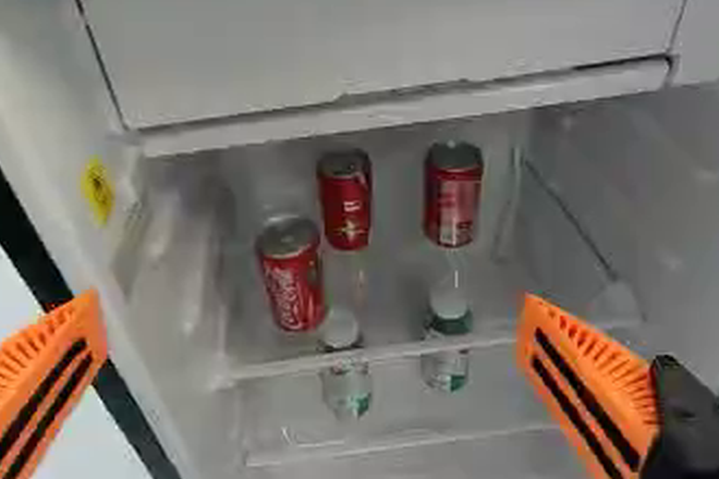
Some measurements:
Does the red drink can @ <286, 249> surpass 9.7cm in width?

No.

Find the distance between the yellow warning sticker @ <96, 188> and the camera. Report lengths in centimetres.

28.7cm.

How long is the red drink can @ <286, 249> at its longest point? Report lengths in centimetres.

close to 10.7cm

